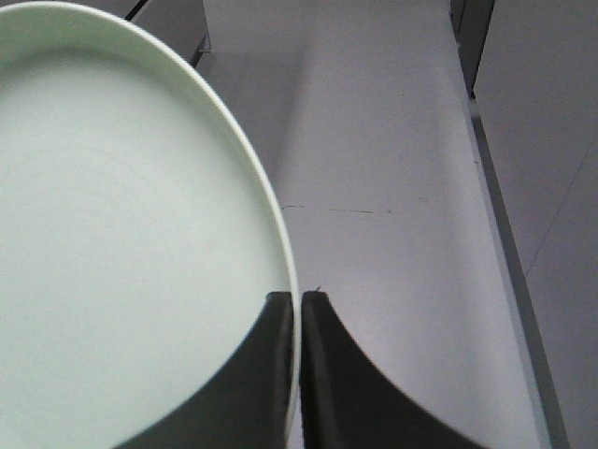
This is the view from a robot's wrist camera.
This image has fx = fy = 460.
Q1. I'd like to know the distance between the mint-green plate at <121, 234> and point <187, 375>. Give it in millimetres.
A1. About 52 mm apart.

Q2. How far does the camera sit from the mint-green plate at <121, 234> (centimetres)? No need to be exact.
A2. I'd estimate 16 cm.

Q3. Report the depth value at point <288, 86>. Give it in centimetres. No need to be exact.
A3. About 199 cm from the camera.

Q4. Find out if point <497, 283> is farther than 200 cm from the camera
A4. No

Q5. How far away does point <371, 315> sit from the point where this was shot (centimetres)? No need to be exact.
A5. Its depth is about 118 cm.

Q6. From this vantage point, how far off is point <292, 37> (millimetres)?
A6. Depth: 2298 mm.

